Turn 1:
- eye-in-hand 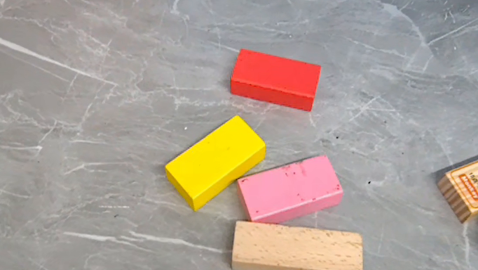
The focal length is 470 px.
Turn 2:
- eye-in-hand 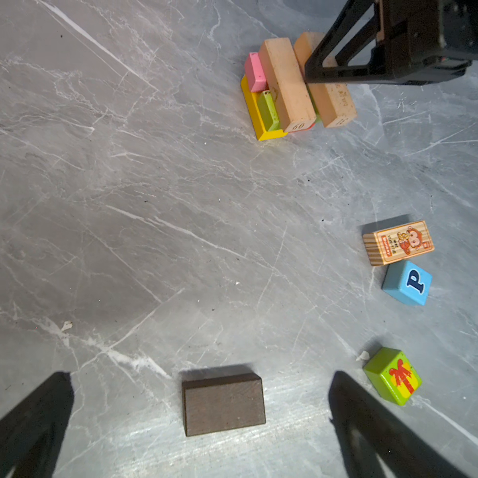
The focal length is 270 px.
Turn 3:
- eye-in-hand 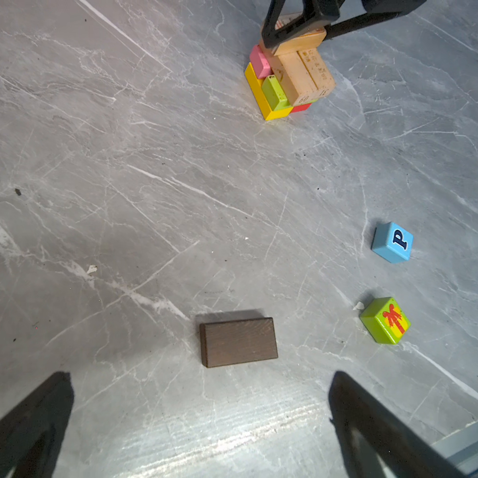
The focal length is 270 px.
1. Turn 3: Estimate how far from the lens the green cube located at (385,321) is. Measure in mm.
241 mm from the camera.
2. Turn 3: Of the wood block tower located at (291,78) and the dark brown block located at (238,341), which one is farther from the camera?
The wood block tower is farther.
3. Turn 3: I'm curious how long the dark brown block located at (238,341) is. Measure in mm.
It's 62 mm long.
